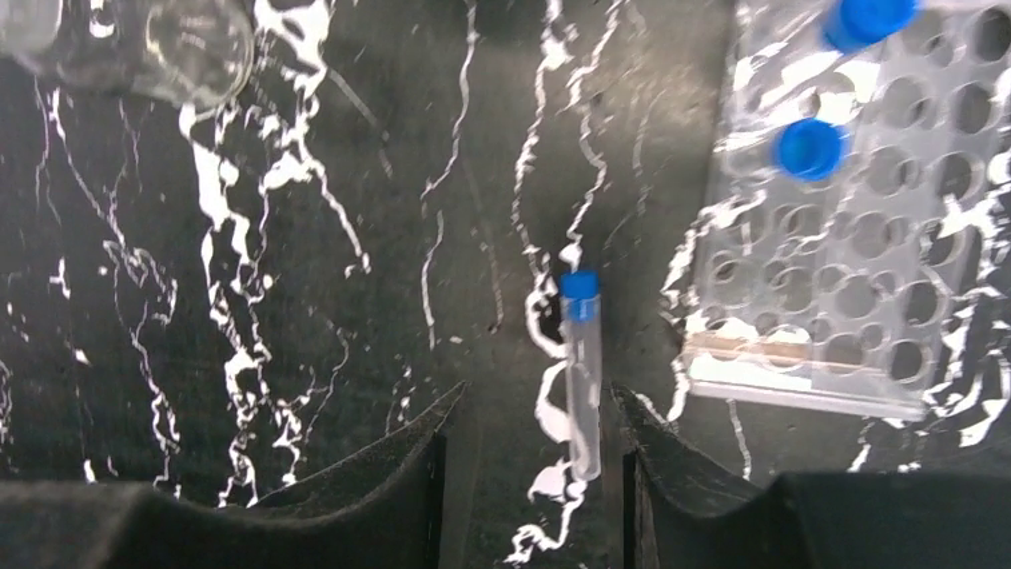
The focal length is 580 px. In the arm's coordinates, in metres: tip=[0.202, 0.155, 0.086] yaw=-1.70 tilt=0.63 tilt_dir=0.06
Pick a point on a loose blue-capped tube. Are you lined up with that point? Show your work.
Loose blue-capped tube: at (578, 388)
Where the gripper would land, going straight down: (569, 323)
Offset right in the picture ≈ 0.003 m
Offset up in the picture ≈ -0.028 m
Picture right, in the arm's axes = (cos(yaw), sin(yaw)) = (cos(-1.70), sin(-1.70)) = (-0.129, -0.992)
Picture up, in the arm's axes = (-sin(yaw), cos(yaw)) = (0.992, -0.129)
Move = offset right · picture right + offset up · picture up = 0.003 · (-0.129, -0.992) + (-0.028) · (0.992, -0.129) = (-0.028, 0.001) m
New position = tip + move = (0.202, 0.155) + (-0.028, 0.001) = (0.174, 0.156) m
Length of the move = √((-0.028)² + 0.001²) = 0.028 m
Lined up (within 0.02 m)? 0.028 ≥ 0.02, so no
